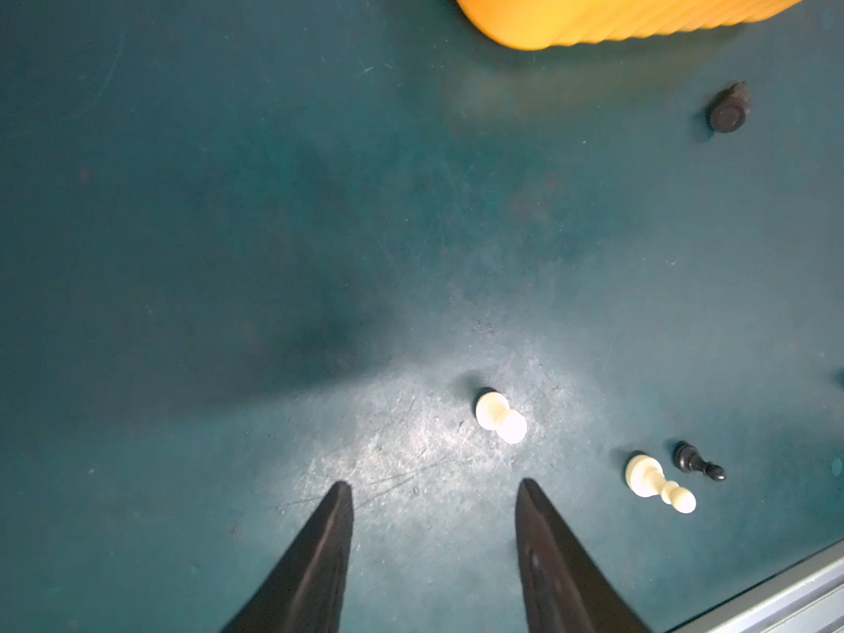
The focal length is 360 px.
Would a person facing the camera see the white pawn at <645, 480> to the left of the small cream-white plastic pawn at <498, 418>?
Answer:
yes
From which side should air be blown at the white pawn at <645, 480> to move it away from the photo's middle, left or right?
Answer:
left
